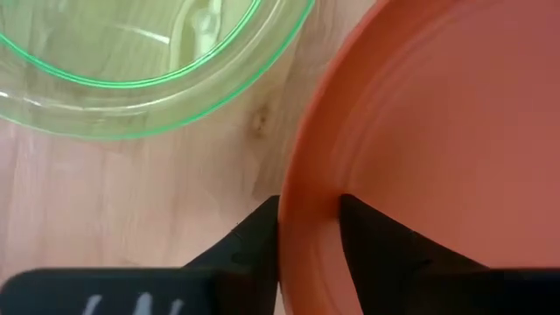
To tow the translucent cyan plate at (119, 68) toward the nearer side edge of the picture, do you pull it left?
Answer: Yes
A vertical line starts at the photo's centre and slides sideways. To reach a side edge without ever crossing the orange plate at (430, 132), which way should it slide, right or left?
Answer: Left
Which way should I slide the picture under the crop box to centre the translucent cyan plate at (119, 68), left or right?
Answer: Right
